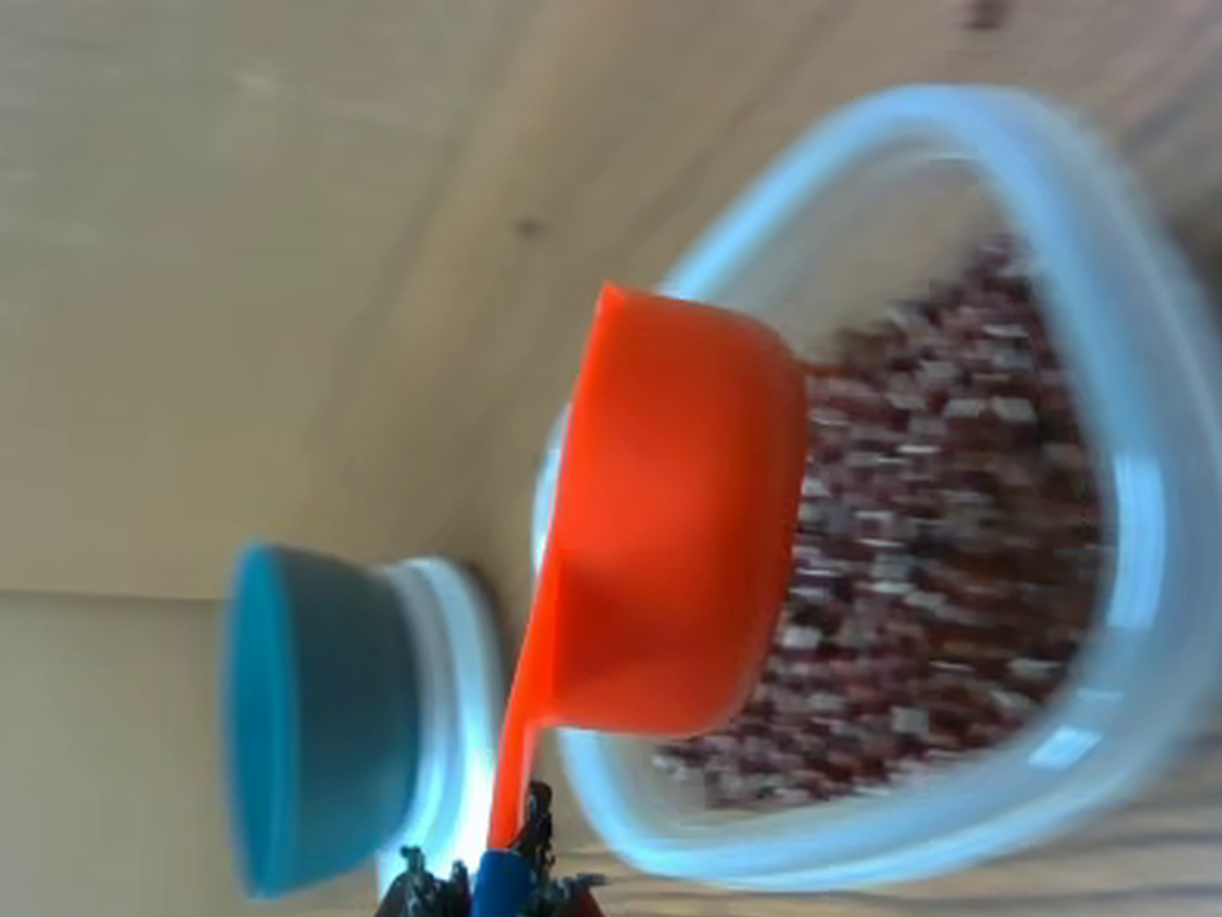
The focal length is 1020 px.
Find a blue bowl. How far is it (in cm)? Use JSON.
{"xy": [319, 640], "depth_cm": 41.9}
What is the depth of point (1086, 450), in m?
0.175
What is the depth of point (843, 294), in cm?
19.9
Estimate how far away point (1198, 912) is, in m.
0.185
